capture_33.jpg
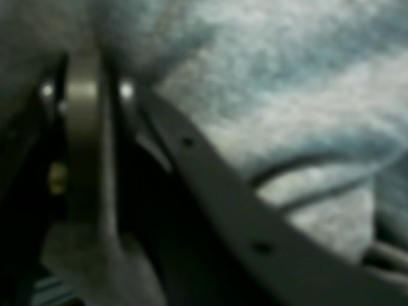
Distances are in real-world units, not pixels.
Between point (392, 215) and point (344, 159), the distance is two centimetres.
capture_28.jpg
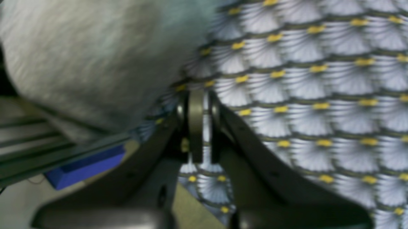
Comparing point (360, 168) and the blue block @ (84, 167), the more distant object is the blue block @ (84, 167).
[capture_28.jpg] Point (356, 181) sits thirteen centimetres from the camera.
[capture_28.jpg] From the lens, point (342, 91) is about twelve centimetres away.
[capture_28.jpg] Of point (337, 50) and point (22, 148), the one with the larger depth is point (22, 148).
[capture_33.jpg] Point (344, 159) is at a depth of twelve centimetres.
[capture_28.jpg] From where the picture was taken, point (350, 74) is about twelve centimetres away.
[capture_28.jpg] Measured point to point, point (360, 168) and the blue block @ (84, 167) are thirty-five centimetres apart.
